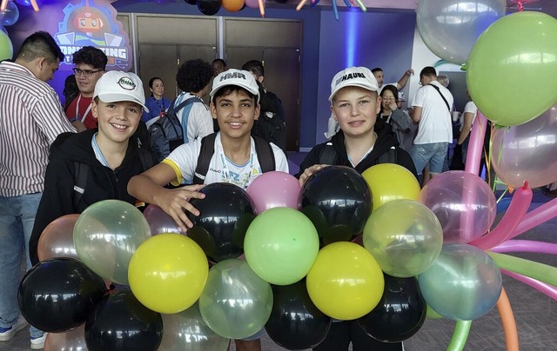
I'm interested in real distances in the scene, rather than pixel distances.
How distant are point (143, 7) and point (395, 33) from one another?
4.58 meters

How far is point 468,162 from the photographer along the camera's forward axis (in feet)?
4.75

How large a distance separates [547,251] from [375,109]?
749mm

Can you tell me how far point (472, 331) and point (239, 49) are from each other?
6759 millimetres

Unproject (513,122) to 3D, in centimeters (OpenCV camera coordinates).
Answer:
(62, -14, 115)

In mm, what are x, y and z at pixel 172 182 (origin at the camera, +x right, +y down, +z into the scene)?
(-401, 25, 1638)

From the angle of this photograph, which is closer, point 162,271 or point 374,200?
point 162,271

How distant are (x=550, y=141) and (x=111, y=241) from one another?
4.20 ft

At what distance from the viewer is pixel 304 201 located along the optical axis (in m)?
1.24

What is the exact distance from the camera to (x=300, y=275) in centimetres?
118

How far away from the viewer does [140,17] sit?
7.80 meters

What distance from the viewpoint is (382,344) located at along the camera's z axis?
5.18 feet

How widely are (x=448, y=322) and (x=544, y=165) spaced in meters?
1.76

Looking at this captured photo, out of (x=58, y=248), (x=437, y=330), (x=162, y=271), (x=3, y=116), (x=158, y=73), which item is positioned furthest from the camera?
(x=158, y=73)

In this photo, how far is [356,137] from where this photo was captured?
65.1 inches

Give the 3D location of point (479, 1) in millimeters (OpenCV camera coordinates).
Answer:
(634, -550, 1360)

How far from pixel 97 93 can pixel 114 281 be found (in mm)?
771

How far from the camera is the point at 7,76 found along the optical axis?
221 centimetres

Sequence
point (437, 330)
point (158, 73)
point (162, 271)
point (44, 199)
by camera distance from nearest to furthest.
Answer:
point (162, 271) < point (44, 199) < point (437, 330) < point (158, 73)

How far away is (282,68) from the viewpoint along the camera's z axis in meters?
8.35

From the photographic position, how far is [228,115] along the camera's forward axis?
1673 millimetres

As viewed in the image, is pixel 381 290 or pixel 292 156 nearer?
pixel 381 290
